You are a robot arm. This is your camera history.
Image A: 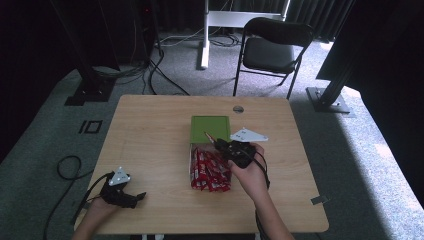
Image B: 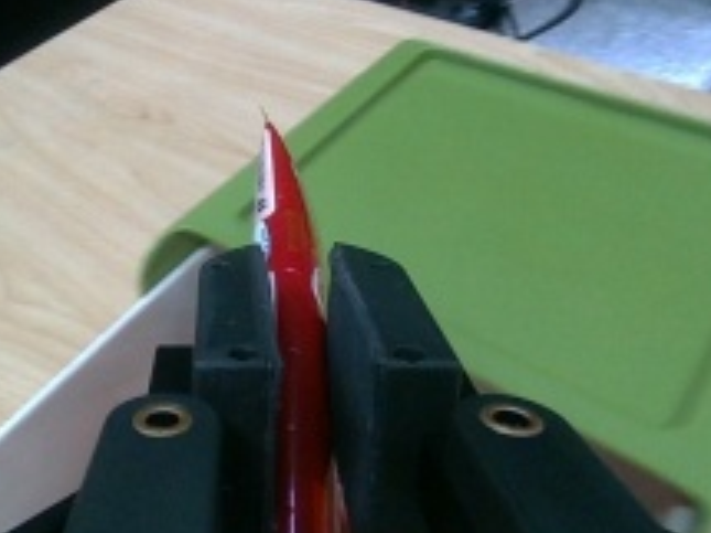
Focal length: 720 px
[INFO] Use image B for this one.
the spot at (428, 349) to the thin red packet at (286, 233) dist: 5.5 cm
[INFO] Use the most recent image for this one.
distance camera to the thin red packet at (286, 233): 12.8 cm
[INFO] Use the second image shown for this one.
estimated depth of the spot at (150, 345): 20.0 cm
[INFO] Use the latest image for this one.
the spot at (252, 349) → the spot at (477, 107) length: 18.1 cm
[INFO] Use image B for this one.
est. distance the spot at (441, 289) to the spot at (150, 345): 8.2 cm
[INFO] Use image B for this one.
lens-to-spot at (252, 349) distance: 7.9 cm
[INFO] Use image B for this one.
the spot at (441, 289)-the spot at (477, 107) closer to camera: The spot at (441, 289)
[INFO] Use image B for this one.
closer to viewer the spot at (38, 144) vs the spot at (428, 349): The spot at (428, 349)
